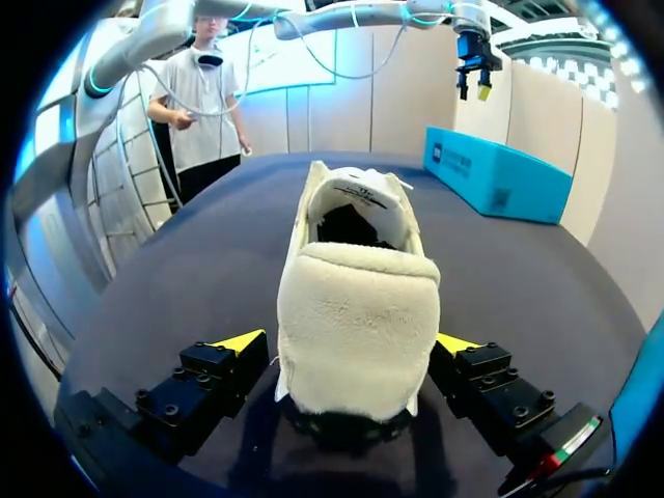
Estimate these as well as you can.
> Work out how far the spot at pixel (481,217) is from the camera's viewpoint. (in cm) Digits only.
35.4
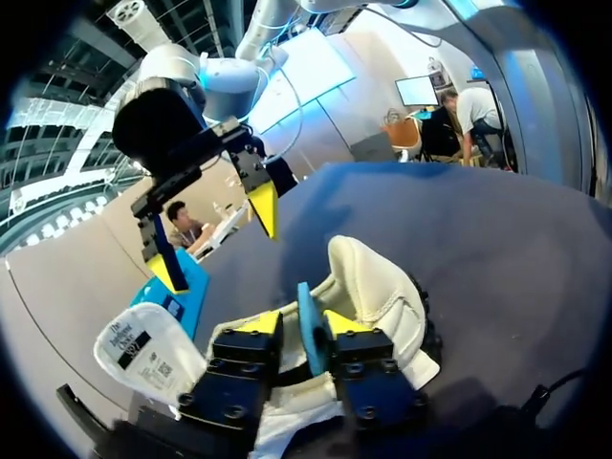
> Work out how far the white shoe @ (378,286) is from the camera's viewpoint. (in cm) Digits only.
9.3
